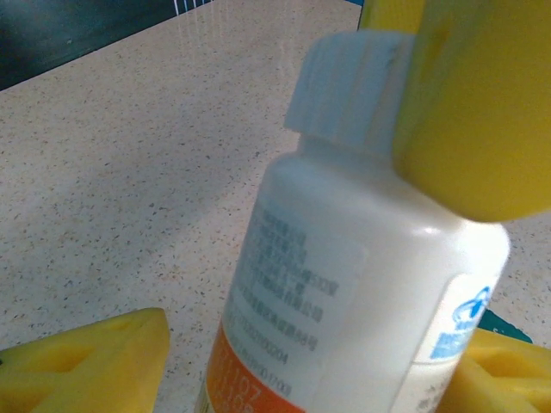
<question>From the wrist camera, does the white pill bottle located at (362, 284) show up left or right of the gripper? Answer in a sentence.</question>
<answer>The side of the gripper that the white pill bottle located at (362, 284) is on is the right.</answer>
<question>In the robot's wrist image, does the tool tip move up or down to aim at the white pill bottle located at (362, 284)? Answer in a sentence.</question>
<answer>To point straight at the white pill bottle located at (362, 284), the robot's hand shifts in its camera picture up.</answer>
